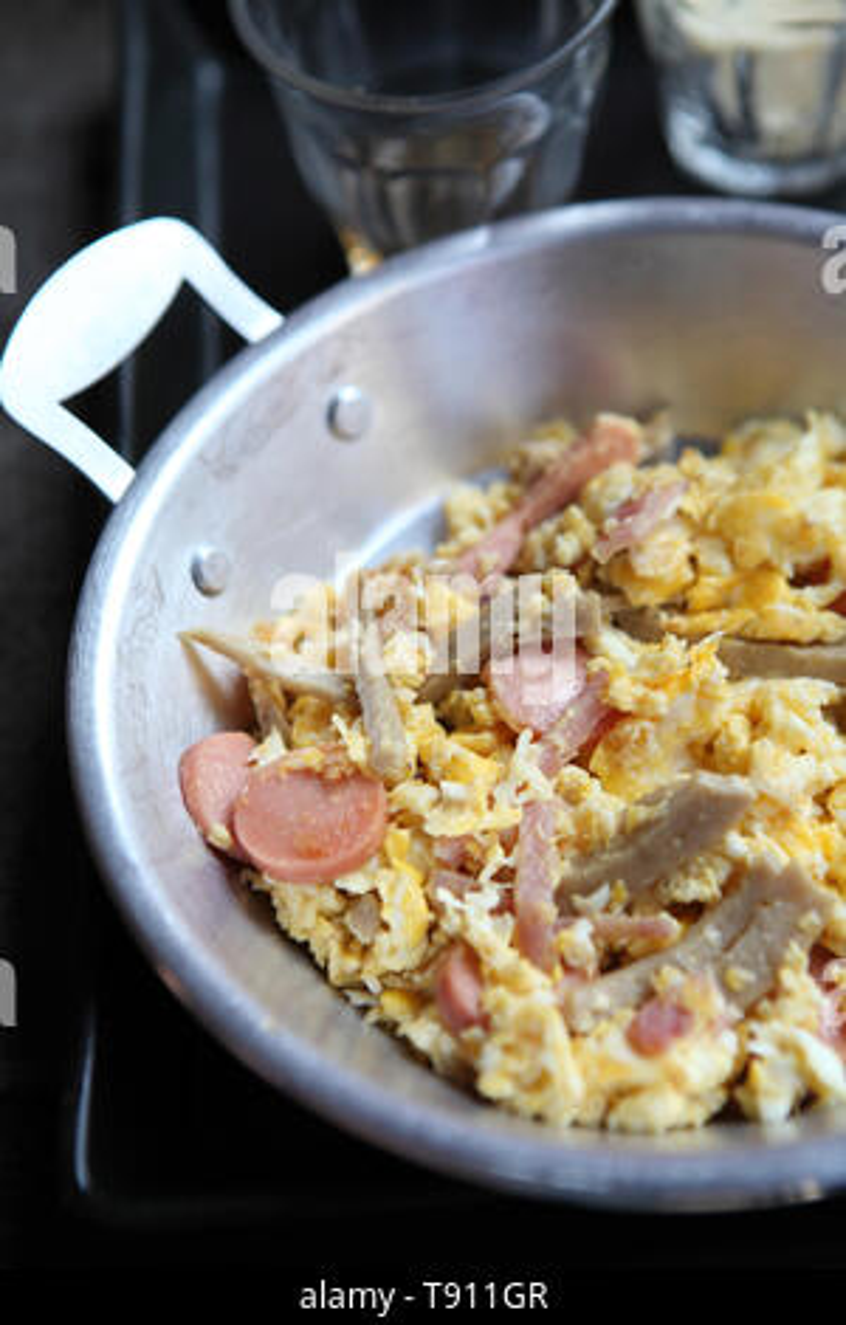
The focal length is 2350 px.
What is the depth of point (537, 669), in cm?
40.8
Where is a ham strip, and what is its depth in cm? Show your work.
Pixel: (717, 945)
Endpoints: (568, 1021), (824, 895)
Span in pixels = sqrt((824 - 568)^2 + (1021 - 895)^2) = 285 px
True span ≈ 4.5 cm
Distance from the camera = focal length * true span / span in pixels = 2350 * 4.5 / 285 = 37.1 cm
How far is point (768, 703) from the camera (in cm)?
39.8
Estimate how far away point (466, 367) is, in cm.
45.7
